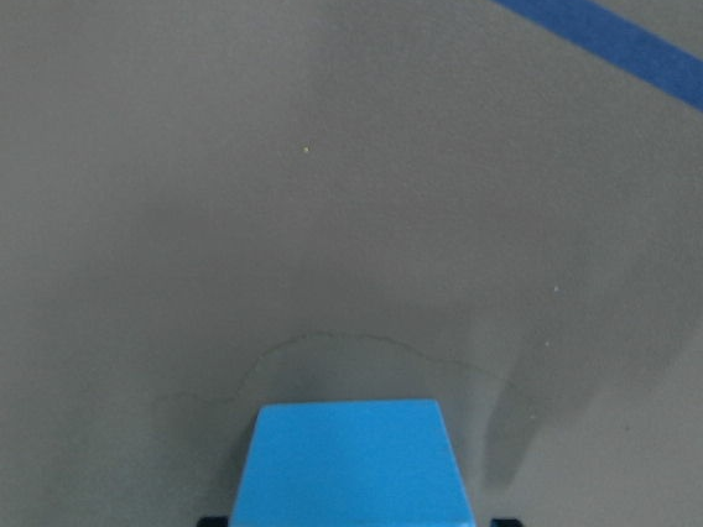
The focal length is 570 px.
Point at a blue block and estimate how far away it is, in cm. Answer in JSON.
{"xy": [340, 464], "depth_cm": 13.4}
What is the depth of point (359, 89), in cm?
14.6
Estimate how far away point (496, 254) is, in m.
0.153
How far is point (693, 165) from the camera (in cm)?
14.5
